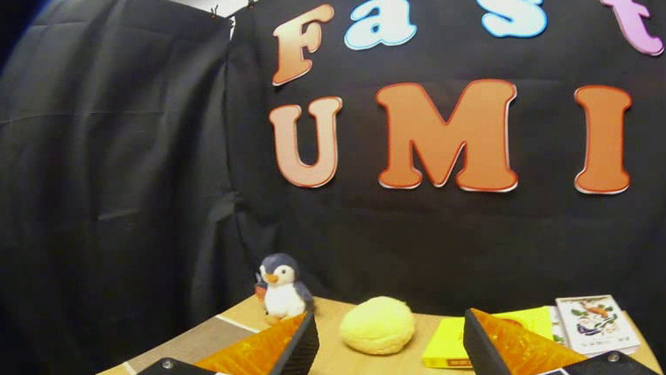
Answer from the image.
The real-world distance between the book cover @ (597,323) and the spot at (289,83) is approximately 121.0cm.
The spot at (577,28) lies at roughly 44.1cm from the camera.
From the camera's viewpoint, the farther of the book cover @ (597,323) and the spot at (512,297) is the spot at (512,297).
